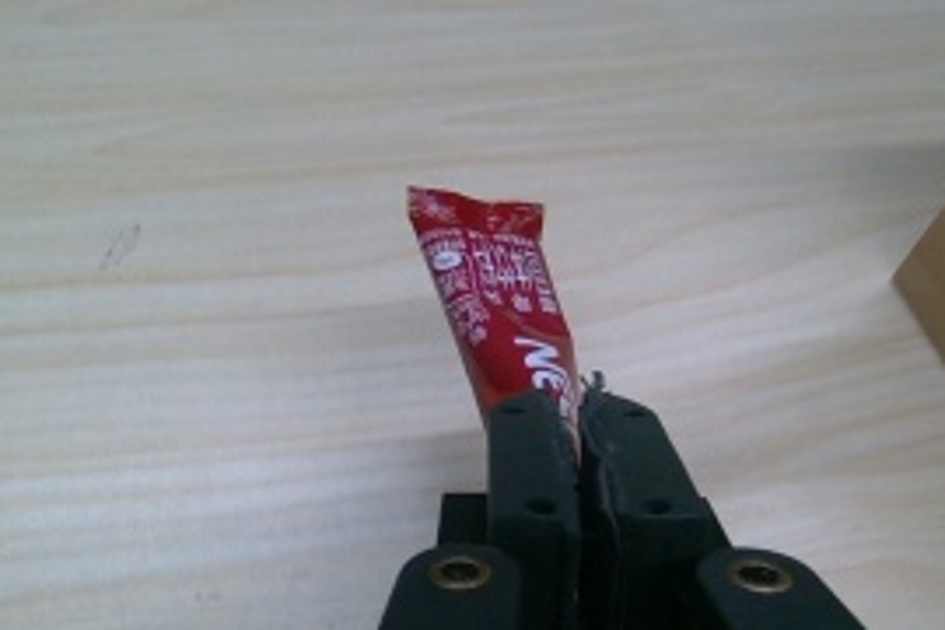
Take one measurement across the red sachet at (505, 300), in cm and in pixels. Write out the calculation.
True size ≈ 1.7 cm
Opposite edges: (447, 314), (549, 290)
Size in pixels = √((549 - 447)² + (314 - 290)²) = 105 px
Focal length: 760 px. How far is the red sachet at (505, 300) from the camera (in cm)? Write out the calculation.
Depth = focal length · true size / size in pixels = 760 · 1.7 / 105 = 12.3 cm
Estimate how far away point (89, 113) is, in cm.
22.0
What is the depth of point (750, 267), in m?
0.207
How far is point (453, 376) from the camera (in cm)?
18.0
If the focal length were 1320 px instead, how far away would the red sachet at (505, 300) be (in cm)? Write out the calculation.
Depth = focal length · true size / size in pixels = 1320 · 1.7 / 105 = 21.4 cm
